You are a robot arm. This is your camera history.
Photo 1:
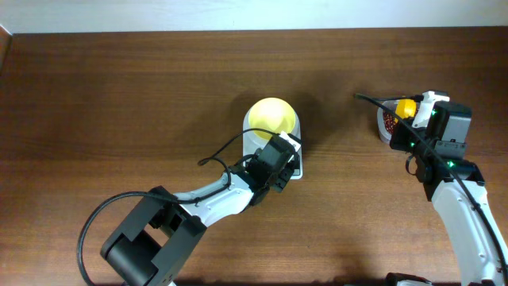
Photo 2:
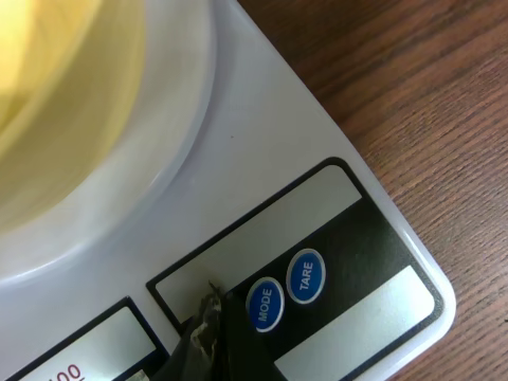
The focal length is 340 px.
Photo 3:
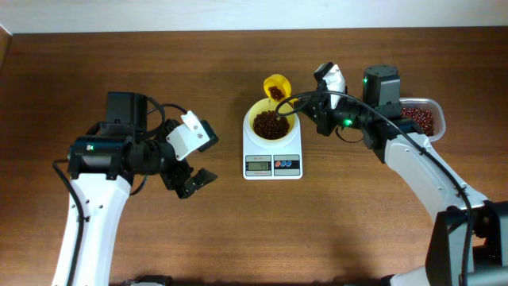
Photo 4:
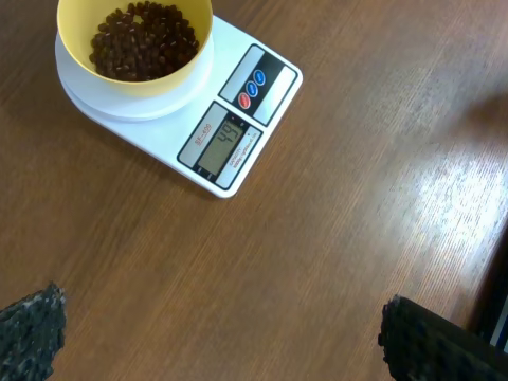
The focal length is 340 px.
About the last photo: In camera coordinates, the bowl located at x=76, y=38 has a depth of 267 millimetres.
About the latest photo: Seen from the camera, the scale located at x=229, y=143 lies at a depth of 319 millimetres.
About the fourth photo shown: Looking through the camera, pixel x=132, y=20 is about 303 millimetres away.
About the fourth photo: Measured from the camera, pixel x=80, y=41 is 275 millimetres away.
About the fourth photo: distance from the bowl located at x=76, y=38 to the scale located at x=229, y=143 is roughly 153 millimetres
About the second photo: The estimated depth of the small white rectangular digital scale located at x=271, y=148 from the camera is 104 millimetres.
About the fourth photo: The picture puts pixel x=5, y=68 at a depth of 323 millimetres.
